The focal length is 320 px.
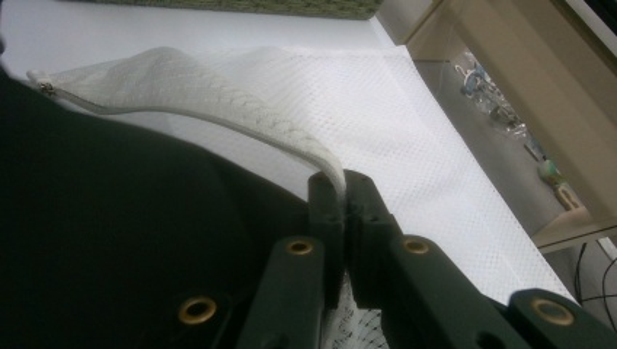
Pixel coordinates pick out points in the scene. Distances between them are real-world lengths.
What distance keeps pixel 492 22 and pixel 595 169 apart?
829 millimetres

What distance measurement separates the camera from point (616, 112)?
1.320 meters

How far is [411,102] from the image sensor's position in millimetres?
394

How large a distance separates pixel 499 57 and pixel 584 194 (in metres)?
0.761

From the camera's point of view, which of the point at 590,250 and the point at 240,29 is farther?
the point at 590,250

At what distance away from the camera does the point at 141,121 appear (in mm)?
228

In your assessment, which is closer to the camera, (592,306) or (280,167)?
(280,167)

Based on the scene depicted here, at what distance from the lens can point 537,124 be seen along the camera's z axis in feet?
5.095

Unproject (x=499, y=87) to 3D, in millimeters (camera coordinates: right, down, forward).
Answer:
(1016, -457, 1663)

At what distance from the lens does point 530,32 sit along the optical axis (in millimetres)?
1466

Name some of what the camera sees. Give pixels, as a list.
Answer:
- mesh bag (406, 146)

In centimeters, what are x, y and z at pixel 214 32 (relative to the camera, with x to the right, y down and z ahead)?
(-9.1, -13.8, 30.7)

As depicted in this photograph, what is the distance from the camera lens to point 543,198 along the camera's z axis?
201.5 cm

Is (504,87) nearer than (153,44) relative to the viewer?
No

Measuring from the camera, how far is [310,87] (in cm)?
32.4

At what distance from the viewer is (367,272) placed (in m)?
0.080

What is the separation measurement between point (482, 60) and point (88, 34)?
186.5 centimetres

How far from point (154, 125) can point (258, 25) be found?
0.575 ft
